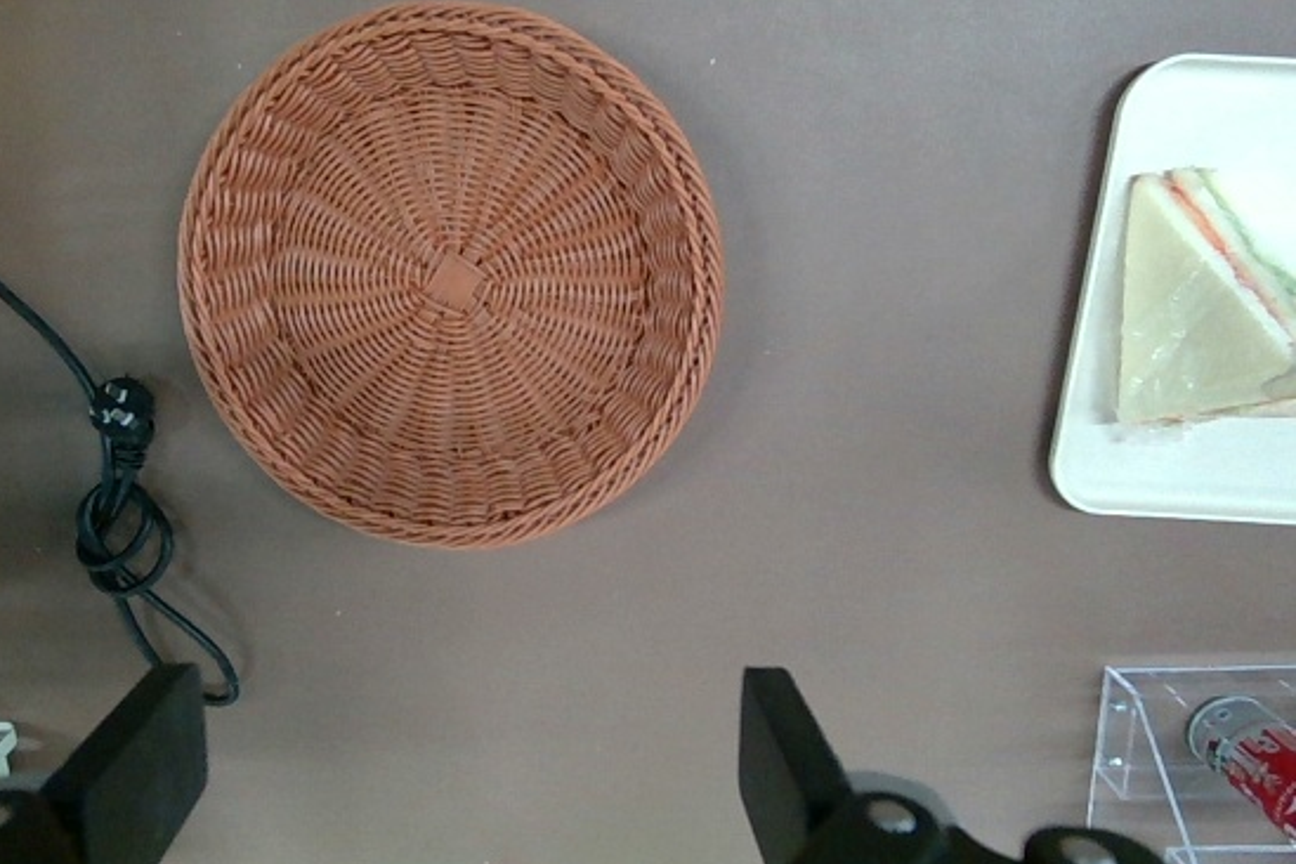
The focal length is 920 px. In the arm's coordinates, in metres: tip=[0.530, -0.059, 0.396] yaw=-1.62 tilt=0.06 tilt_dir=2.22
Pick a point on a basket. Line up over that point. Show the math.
Basket: at (454, 267)
Spot straight below the gripper: (552, 344)
Offset right in the image ≈ -0.055 m
Offset up in the image ≈ 0.045 m
Image right, in the arm's axes = (cos(yaw), sin(yaw)) = (cos(-1.62), sin(-1.62)) = (-0.049, -0.999)
Image up, in the arm's axes = (-sin(yaw), cos(yaw)) = (0.999, -0.049)
Move = offset right × image right + offset up × image up = -0.055 × (-0.049, -0.999) + 0.045 × (0.999, -0.049) = (0.048, 0.053) m
Target = tip + move = (0.530, -0.059) + (0.048, 0.053) = (0.578, -0.006) m
Length of the move = √(0.048² + 0.053²) = 0.072 m
Lined up already (within 0.02 m)? 0.072 ≥ 0.02, so no
